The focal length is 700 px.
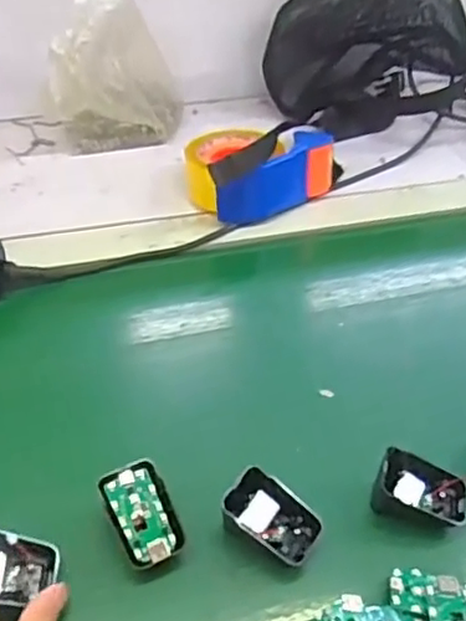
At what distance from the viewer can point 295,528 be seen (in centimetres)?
49.2

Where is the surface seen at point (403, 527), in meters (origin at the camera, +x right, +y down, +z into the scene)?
(0.129, 0.164, 0.518)

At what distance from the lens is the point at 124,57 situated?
2.596 feet

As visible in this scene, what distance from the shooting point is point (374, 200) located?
2.667ft

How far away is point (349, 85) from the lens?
961 millimetres

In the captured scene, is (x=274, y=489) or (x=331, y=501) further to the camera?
(x=331, y=501)

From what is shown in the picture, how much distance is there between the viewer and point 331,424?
66.8cm

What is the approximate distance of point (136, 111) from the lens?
2.678 ft

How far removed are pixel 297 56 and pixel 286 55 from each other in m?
0.017

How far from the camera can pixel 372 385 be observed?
658mm

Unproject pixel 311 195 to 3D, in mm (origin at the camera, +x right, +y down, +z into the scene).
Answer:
(87, -126, 777)

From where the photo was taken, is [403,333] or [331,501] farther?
[403,333]

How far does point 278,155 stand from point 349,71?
11.20 inches

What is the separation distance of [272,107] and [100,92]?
0.836 ft

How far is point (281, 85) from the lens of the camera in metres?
0.911

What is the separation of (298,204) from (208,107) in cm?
25.0

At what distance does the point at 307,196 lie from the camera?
30.44 inches

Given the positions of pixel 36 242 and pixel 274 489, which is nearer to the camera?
pixel 274 489

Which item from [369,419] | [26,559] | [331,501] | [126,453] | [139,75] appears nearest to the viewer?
[26,559]

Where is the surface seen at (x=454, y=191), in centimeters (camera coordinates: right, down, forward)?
(26.5, -14.2, 83.9)

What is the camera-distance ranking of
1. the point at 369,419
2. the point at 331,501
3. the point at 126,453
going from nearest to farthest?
the point at 331,501
the point at 369,419
the point at 126,453

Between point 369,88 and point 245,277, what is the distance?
34.1 centimetres

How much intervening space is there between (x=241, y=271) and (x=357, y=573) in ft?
1.389
